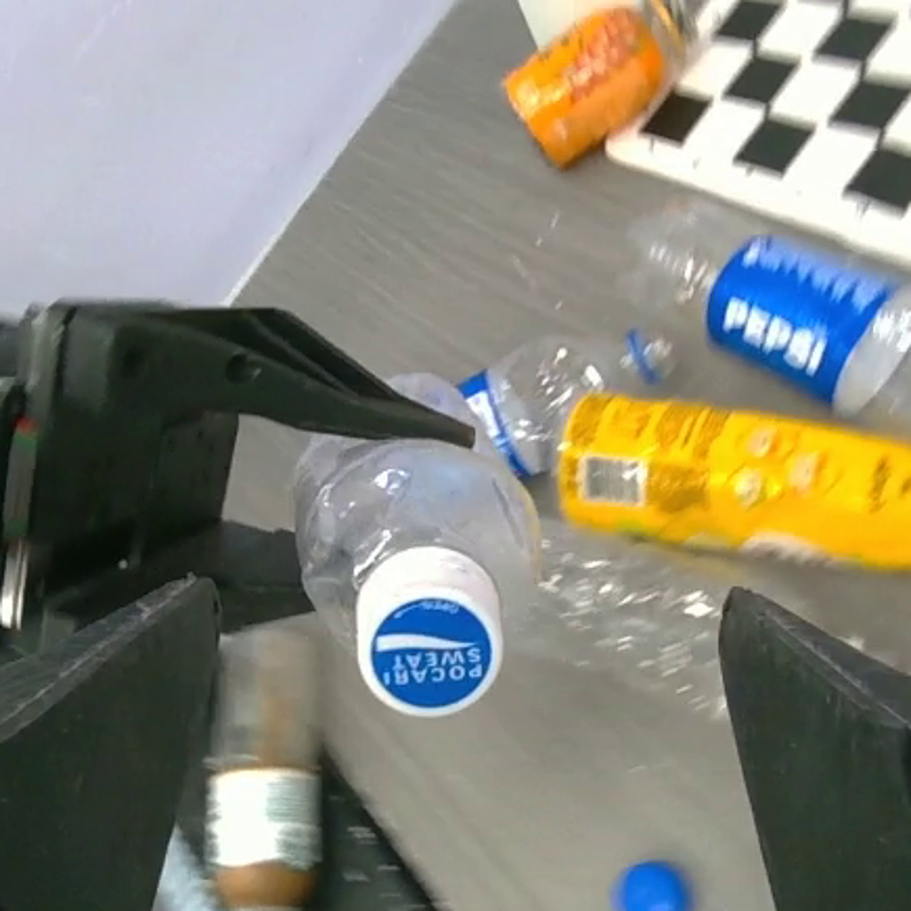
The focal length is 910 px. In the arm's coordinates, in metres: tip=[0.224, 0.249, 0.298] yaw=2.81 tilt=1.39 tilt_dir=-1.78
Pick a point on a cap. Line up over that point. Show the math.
Cap: at (428, 597)
Where the gripper would land: (860, 817)
Error right in the image ≈ -0.020 m
Error up in the image ≈ 0.011 m
Image right, in the arm's axes = (cos(yaw), sin(yaw)) = (cos(2.81), sin(2.81)) = (-0.946, 0.326)
Image up, in the arm's axes = (-sin(yaw), cos(yaw)) = (-0.326, -0.946)
Move = error right × image right + error up × image up = -0.020 × (-0.946, 0.326) + 0.011 × (-0.326, -0.946) = (0.015, -0.017) m
Target = tip + move = (0.224, 0.249) + (0.015, -0.017) = (0.239, 0.232) m
Distance to move = √(0.015² + (-0.017)²) = 0.023 m
Lined up already (within 0.02 m)? 0.023 ≥ 0.02, so no
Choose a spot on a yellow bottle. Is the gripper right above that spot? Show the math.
Yellow bottle: at (681, 472)
Where the gripper would land: (860, 817)
Error right in the image ≈ -0.034 m
Error up in the image ≈ 0.135 m
Image right, in the arm's axes = (cos(yaw), sin(yaw)) = (cos(2.81), sin(2.81)) = (-0.946, 0.326)
Image up, in the arm's axes = (-sin(yaw), cos(yaw)) = (-0.326, -0.946)
Move = error right × image right + error up × image up = -0.034 × (-0.946, 0.326) + 0.135 × (-0.326, -0.946) = (-0.012, -0.139) m
Target = tip + move = (0.224, 0.249) + (-0.012, -0.139) = (0.212, 0.110) m
Distance to move = √((-0.012)² + (-0.139)²) = 0.140 m
Lined up (within 0.02 m)? 0.140 ≥ 0.02, so no
